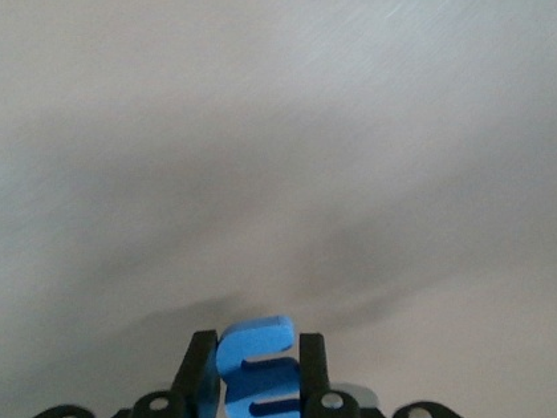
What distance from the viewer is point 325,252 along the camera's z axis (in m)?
0.21

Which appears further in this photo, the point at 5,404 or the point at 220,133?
the point at 5,404

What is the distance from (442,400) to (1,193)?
7.76 inches

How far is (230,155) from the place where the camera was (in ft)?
0.65

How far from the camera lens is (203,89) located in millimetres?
192

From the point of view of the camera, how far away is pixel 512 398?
0.22m

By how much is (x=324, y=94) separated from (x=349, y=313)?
89 mm

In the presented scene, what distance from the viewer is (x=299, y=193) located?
0.20m

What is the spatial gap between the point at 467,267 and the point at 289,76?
105mm

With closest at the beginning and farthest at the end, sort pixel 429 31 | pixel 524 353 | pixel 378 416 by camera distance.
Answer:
pixel 378 416 < pixel 429 31 < pixel 524 353

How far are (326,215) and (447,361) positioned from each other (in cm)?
8.1

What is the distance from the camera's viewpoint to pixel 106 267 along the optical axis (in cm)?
20.6

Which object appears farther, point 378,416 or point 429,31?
point 429,31

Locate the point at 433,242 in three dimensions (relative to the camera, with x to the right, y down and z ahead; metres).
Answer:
(0.062, 0.013, 0.206)

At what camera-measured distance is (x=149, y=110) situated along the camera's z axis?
19.4cm

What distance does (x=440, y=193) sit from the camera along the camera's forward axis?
20.2 cm

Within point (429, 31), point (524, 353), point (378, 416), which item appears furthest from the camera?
point (524, 353)

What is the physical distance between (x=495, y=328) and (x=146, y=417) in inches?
6.06

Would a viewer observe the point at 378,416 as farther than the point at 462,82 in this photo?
No

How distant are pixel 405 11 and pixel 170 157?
0.10 m

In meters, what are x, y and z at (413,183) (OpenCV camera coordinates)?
(0.053, -0.010, 0.201)

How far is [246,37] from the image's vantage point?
0.19 m

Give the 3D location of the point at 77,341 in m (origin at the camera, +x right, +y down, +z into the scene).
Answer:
(-0.081, 0.053, 0.213)
